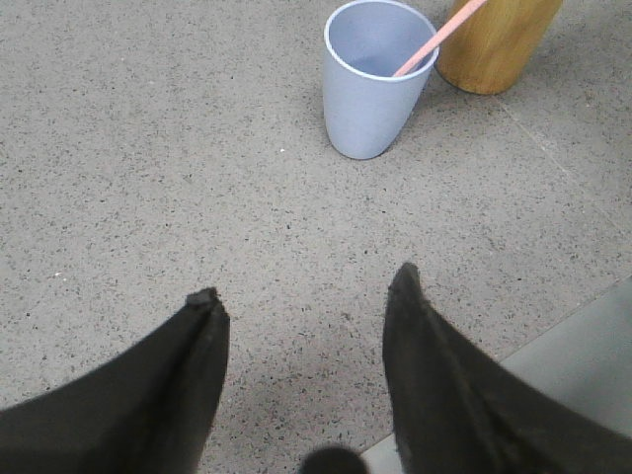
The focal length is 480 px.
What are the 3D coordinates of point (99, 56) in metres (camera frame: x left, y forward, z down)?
(0.199, 0.448, -0.145)

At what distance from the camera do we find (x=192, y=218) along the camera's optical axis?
36.9cm

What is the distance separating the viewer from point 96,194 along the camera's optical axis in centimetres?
37.5

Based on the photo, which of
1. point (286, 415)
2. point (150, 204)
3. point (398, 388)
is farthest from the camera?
point (150, 204)

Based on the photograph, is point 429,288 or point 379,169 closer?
point 429,288

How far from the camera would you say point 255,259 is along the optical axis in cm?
35.6

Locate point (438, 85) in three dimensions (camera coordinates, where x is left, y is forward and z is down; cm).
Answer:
(-11.5, 45.8, -12.2)

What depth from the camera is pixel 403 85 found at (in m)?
0.315

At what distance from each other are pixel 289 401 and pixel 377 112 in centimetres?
20.2

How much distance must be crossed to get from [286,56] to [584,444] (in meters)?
0.444

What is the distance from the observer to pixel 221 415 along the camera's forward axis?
303 mm

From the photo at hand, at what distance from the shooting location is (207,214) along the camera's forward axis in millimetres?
372

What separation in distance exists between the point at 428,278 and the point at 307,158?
0.139 m

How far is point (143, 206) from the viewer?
37.2 cm

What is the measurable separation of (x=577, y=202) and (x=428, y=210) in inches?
4.95

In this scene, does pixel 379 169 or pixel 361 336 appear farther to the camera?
pixel 379 169

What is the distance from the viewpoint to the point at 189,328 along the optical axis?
0.096 m

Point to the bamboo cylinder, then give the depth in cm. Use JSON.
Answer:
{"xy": [494, 44], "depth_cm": 40.7}
